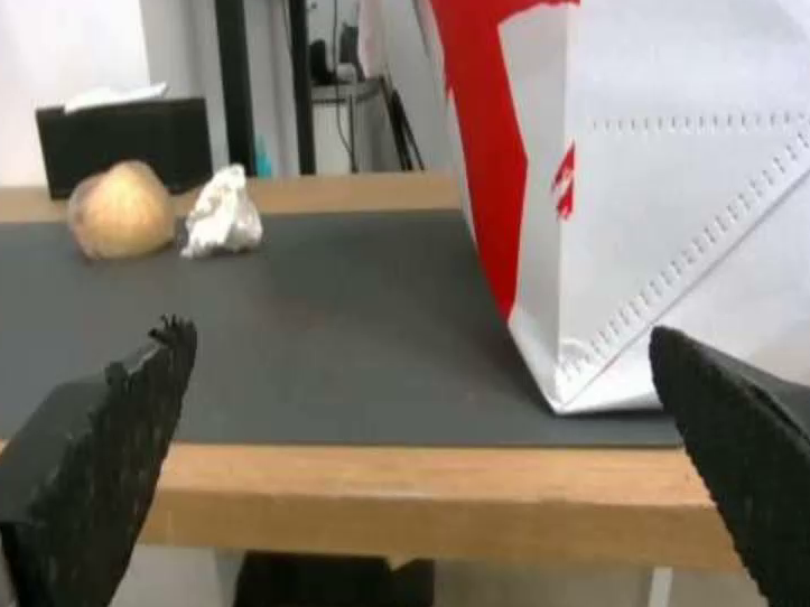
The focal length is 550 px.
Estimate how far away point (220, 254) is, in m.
0.485
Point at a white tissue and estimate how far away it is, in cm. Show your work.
Location: (223, 221)
Opposite edges: (188, 214), (254, 205)
Size in the image = √((254 − 188)² + (214 − 205)²) = 67 px
Real size ≈ 5.7 cm
Depth = focal length × real size / size in the image = 550 × 5.7 / 67 = 46.8 cm
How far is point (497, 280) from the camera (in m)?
0.275
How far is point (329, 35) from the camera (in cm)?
223.6
